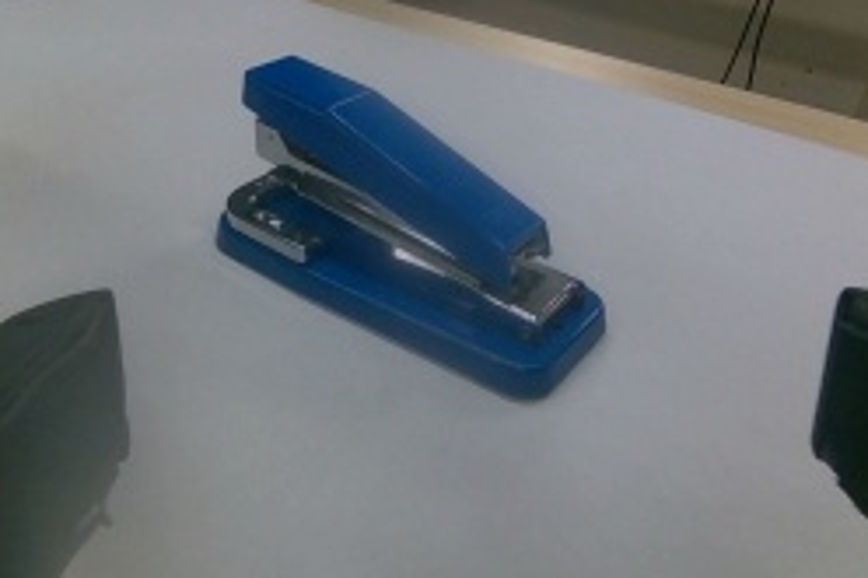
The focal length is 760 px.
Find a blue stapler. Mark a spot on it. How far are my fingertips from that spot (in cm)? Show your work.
Where the fingertips would meet: pixel (461, 312), depth ≈ 11.2 cm
Blue stapler: pixel (372, 225), depth ≈ 24.0 cm
Ahead = object depth - fingertip depth = 24.0 - 11.2 = 12.8 cm
Right of the fingertips ≈ -1.8 cm
Down from the fingertips ≈ -2.0 cm
Distance = √(ahead² + right² + down²) = √(12.8² + (-1.8)² + (-2.0)²) = 13.1 cm
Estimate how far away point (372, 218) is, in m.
0.24
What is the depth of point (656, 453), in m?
0.20
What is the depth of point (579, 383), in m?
0.22
